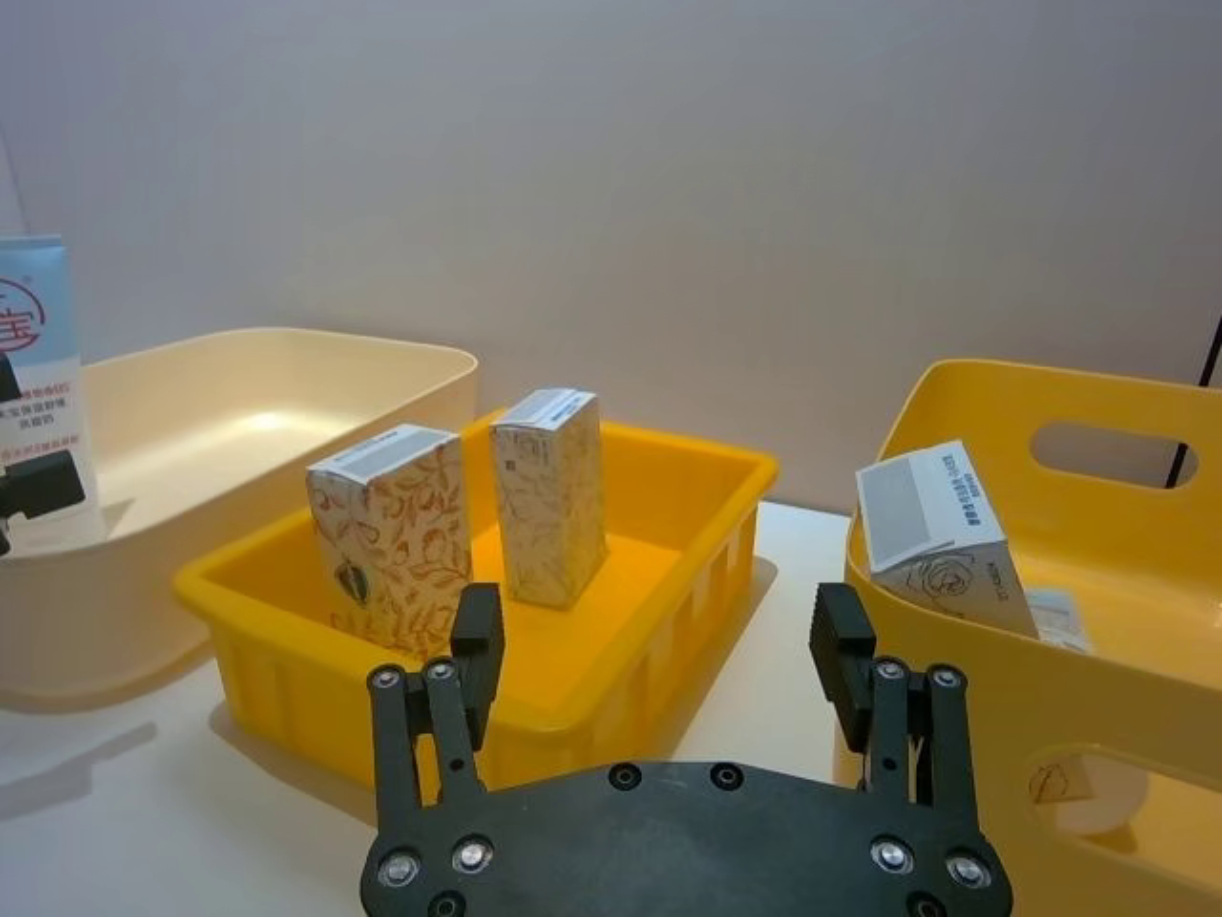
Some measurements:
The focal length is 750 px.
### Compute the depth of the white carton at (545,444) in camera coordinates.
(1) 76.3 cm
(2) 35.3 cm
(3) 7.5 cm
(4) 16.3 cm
2

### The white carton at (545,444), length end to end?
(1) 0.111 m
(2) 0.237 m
1

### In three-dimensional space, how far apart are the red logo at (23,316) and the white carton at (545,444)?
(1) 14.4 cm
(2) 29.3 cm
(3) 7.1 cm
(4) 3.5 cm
2

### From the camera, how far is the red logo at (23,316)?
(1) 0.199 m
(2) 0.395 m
2

